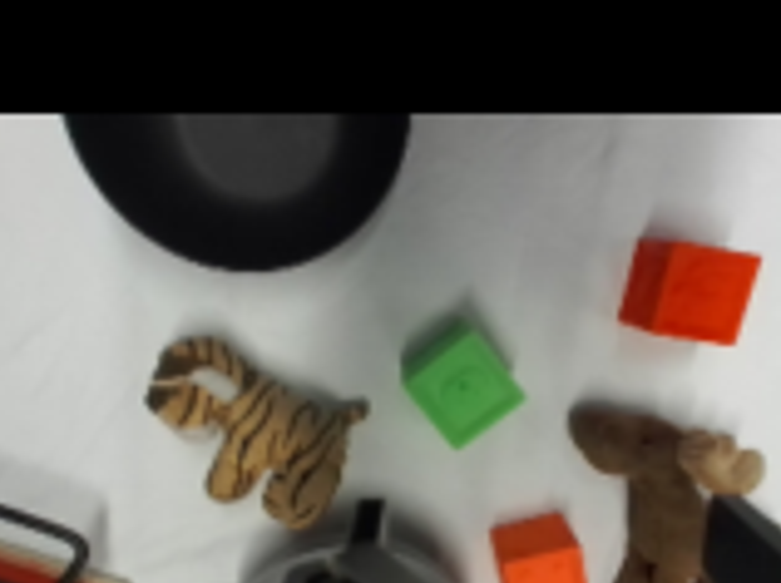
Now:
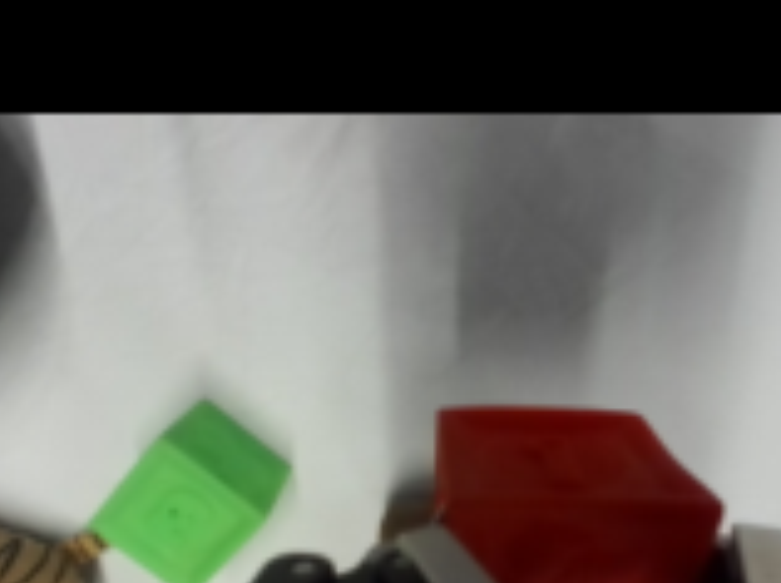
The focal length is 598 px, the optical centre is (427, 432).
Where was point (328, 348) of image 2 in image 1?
[559, 294]
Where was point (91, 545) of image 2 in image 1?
[355, 413]
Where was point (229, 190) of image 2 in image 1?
[524, 176]
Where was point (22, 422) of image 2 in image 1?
[326, 315]
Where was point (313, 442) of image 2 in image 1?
[531, 359]
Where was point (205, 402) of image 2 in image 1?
[465, 319]
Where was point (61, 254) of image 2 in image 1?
[396, 199]
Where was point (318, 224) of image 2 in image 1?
[576, 210]
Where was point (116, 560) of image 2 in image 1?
[361, 431]
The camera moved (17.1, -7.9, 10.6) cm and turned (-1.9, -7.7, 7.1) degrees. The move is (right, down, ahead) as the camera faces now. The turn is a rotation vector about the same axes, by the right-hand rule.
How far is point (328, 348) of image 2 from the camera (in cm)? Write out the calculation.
Match in image 1: (559, 294)
Lens distortion: small
With the camera's turn undone = (559, 294) rotated by (1.9, 7.7, -7.1) degrees = (627, 246)
Shift in x = 627 − 328 = 299 px
Pixels from centre = 627 − 427 = 200 px
Depth = (focal length × move right − pixels from centre × move ahead) / shift = (598 × 17.1 − 200 × 10.6) / 299 = (10225.8 − 2120) / 299 = 8105.8 / 299 = 27.1 cm
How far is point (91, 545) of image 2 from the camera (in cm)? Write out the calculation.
Match in image 1: (355, 413)
Lens distortion: small
With the camera's turn undone = (355, 413) rotated by (1.9, 7.7, -7.1) degrees = (432, 397)
Shift in x = 432 − 91 = 341 px
Pixels from centre = 432 − 427 = 5 px
Depth = (focal length × move right − pixels from centre × move ahead) / shift = (598 × 17.1 − 5 × 10.6) / 341 = (10225.8 − 53) / 341 = 10172.8 / 341 = 29.8 cm
